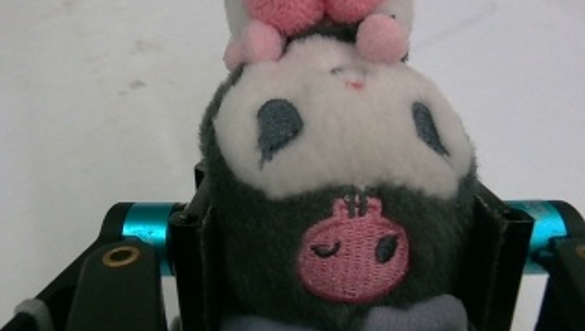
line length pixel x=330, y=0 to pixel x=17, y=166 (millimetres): 222
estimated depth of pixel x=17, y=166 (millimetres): 217
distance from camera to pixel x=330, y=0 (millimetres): 63
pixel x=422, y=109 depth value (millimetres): 61
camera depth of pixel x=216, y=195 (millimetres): 60
